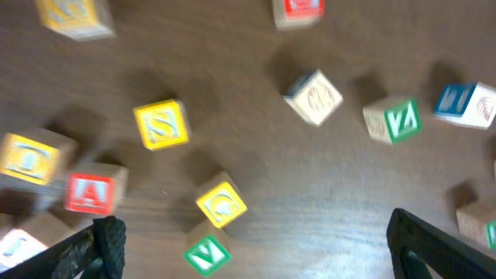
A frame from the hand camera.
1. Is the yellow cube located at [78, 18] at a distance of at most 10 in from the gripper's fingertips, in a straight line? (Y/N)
Y
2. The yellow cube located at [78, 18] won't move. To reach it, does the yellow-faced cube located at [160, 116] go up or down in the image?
up
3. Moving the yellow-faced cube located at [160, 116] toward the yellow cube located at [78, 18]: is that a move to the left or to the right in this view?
left
